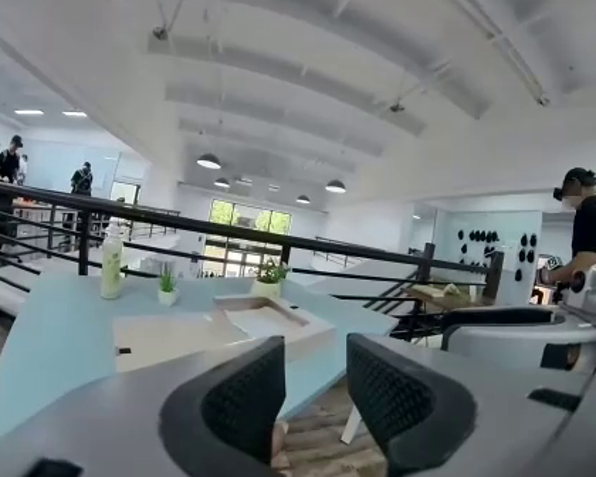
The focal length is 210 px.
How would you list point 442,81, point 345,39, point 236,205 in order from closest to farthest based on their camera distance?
1. point 345,39
2. point 442,81
3. point 236,205

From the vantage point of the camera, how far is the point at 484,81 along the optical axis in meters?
2.11

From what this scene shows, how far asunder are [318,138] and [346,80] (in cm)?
206.2

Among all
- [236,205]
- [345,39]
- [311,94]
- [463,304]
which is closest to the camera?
[463,304]

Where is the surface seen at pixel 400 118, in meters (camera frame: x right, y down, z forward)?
(2.135, -2.556, 3.887)

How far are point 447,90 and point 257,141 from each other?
480.5 centimetres

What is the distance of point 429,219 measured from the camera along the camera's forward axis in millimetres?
5501

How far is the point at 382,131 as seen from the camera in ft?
14.93

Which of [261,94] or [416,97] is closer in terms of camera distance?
[416,97]

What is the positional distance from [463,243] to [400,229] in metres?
1.92

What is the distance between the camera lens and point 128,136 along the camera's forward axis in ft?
11.38

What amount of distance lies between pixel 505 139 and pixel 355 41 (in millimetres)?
2838

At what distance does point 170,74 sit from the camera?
3.53 meters

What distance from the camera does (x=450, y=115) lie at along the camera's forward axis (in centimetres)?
321.6

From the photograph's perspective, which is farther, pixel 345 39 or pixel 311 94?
pixel 311 94

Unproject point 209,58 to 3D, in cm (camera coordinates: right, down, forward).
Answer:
(-157.9, -305.5, 294.9)

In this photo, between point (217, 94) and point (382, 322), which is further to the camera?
point (217, 94)

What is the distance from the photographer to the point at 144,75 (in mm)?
3103

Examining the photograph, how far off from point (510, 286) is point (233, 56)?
736.8 centimetres

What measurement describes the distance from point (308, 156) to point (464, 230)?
490.0 cm

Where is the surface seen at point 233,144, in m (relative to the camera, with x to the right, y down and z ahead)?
(-2.017, -2.894, 6.239)

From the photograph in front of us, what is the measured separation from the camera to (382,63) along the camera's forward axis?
103.05 inches

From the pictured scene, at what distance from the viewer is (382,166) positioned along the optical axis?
5.35 m
